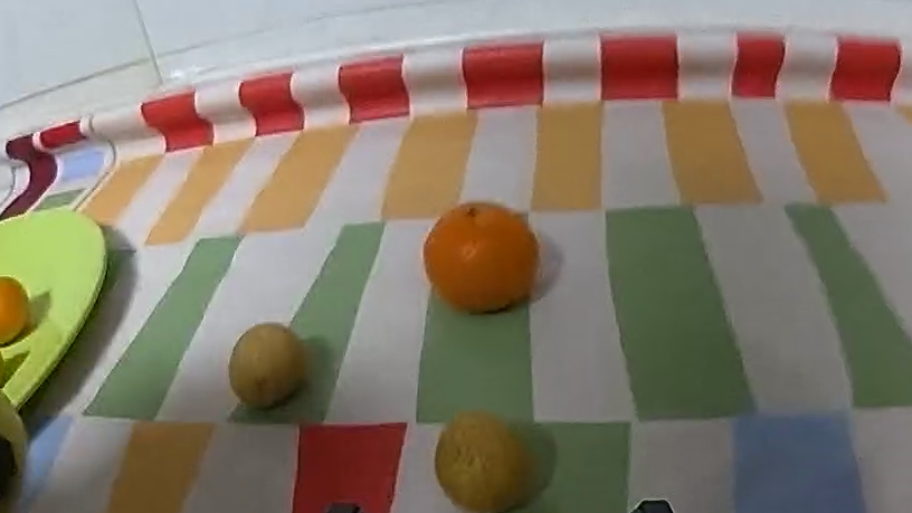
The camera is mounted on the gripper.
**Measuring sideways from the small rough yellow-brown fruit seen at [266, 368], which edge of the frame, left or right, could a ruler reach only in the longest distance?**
right

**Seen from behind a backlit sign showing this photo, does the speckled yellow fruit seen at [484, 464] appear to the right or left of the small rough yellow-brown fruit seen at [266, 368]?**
left

